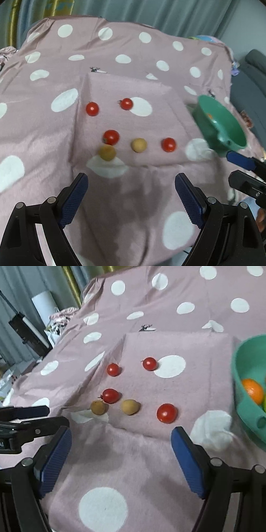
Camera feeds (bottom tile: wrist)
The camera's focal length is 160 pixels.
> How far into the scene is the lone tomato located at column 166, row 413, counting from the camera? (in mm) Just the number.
225
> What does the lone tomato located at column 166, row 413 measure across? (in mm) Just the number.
31
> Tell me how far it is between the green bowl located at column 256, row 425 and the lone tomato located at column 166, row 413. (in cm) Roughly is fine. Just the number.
13
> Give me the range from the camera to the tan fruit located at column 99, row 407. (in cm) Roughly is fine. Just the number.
29
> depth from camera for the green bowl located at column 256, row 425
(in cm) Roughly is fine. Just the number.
11
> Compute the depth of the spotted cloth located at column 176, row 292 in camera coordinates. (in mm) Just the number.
529
